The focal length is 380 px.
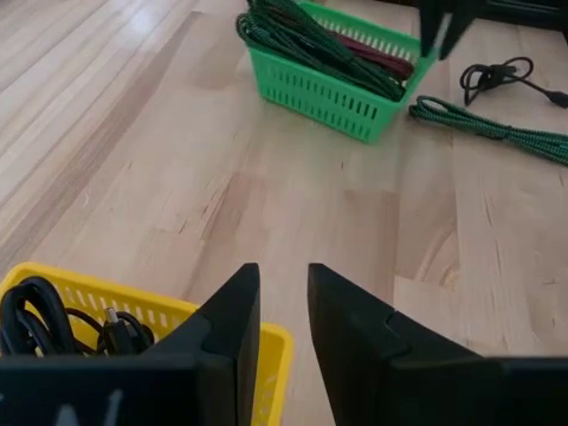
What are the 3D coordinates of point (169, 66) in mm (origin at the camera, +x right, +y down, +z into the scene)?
(-125, -160, 410)

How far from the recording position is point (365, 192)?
1.072 ft

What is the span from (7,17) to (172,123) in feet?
0.966

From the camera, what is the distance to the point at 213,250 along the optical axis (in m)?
0.277

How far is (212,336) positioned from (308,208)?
0.816 feet

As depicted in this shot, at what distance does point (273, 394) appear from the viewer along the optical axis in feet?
0.570

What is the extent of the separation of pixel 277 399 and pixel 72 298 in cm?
12.2

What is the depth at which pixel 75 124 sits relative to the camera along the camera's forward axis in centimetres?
34.1

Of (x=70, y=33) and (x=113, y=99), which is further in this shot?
(x=70, y=33)

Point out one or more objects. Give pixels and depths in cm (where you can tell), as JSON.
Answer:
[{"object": "black cable", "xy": [503, 76]}, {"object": "green cable", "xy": [509, 128]}, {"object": "yellow basket", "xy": [272, 344], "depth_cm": 18.8}]

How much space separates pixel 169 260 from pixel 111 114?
6.94 inches

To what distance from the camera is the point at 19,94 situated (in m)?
0.360

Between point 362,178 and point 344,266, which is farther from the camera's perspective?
point 362,178

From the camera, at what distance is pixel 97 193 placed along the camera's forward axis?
29.6 centimetres

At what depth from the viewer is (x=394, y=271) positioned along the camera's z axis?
11.17 inches

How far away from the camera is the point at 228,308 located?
2.98 inches

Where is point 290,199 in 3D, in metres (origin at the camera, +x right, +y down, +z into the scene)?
(0.005, -0.011, 0.314)

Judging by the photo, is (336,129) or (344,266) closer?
(344,266)
